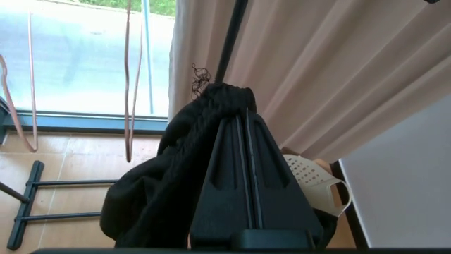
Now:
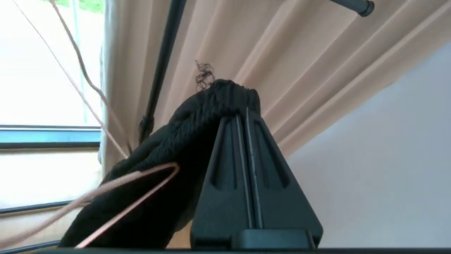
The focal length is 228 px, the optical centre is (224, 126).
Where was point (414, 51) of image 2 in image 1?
out of view
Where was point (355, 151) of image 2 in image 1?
[424, 155]
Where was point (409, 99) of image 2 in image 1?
out of view
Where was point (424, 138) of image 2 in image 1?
out of view
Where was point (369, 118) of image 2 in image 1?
[444, 119]
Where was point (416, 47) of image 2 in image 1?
out of view
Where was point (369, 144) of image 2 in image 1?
[443, 148]
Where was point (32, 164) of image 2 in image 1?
[113, 146]
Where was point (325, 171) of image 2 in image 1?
[386, 176]
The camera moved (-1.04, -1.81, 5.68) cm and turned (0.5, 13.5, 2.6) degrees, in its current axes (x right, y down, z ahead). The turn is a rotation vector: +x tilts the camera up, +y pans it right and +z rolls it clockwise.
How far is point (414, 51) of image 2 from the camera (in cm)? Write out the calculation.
In image 1: out of view, so can't triangulate
Depth by eye ≈ 77.6 cm
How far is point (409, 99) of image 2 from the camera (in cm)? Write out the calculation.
In image 1: out of view, so can't triangulate
Depth by eye ≈ 87.3 cm
